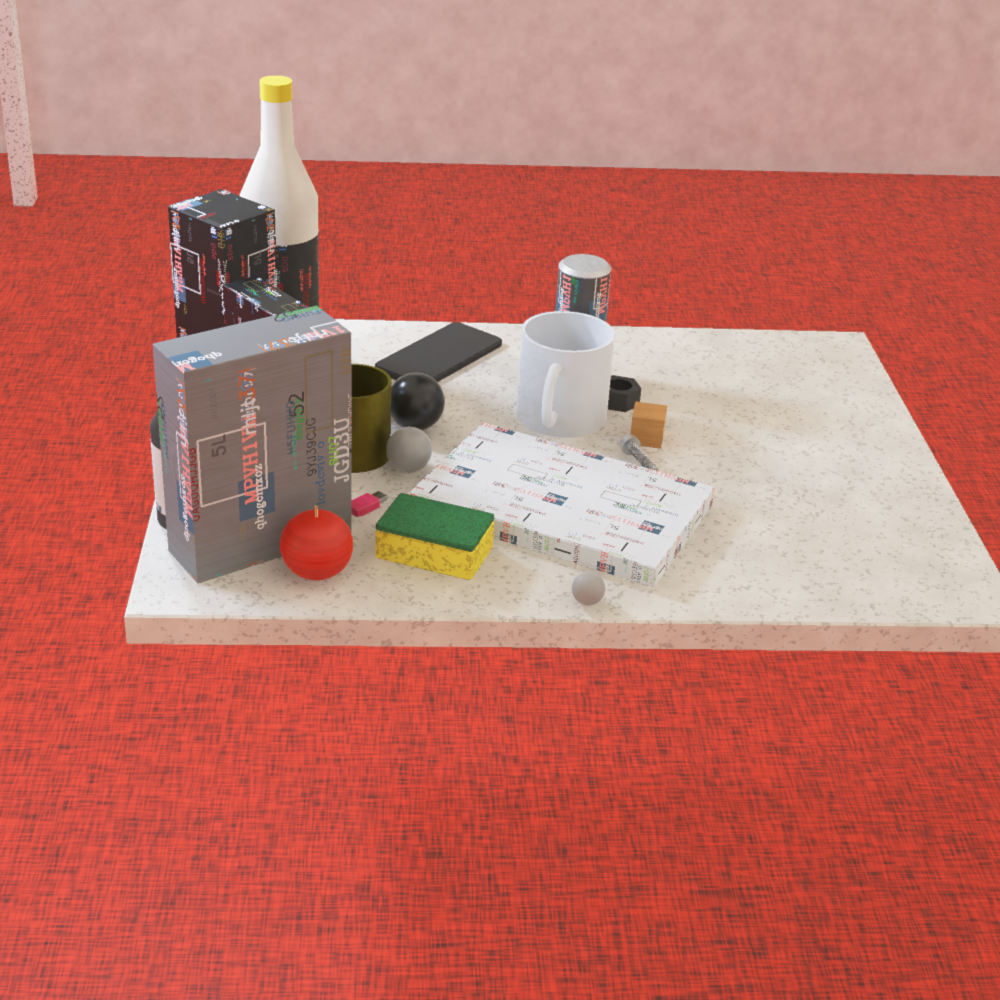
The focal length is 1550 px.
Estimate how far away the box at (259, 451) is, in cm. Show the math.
Real size ≈ 20.5 cm
Opposite edges: (250, 321), (268, 560)
Size in the image = √((268 - 250)² + (560 - 321)²) = 240 px
Depth = focal length × real size / size in the image = 1550 × 20.5 / 240 = 132.4 cm
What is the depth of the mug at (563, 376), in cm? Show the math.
Real size ≈ 13.0 cm
Opposite edges: (558, 436), (570, 312)
Size in the image = √((570 - 558)² + (436 - 312)²) = 125 px
Depth = focal length × real size / size in the image = 1550 × 13.0 / 125 = 161.2 cm
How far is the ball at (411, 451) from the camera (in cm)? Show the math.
Real size ≈ 4.1 cm
Opposite edges: (393, 433), (425, 465)
Size in the image = √((425 - 393)² + (465 - 433)²) = 45 px
Depth = focal length × real size / size in the image = 1550 × 4.1 / 45 = 141.2 cm
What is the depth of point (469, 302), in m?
3.260
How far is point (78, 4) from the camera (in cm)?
369.2
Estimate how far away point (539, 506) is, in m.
1.377
